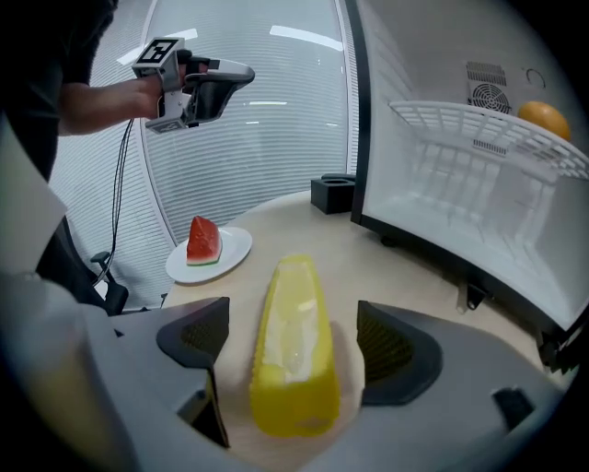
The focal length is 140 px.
Query: If you measured straight from the plate at (229, 252) to the spot at (417, 182) with a ruler, what would you get, in centimetres?
Result: 28.8 cm.
Query: How far apart are the spot at (305, 289) and the spot at (326, 229) in real space, point to point, in centimetres?
Result: 19.8 cm.
Query: How much is the distance from the spot at (241, 295) to the spot at (355, 328), in centimetres?
Result: 12.5 cm.
Query: What's the camera depth reading for the plate at (229, 252), in centimetres?
Result: 21.5 cm.
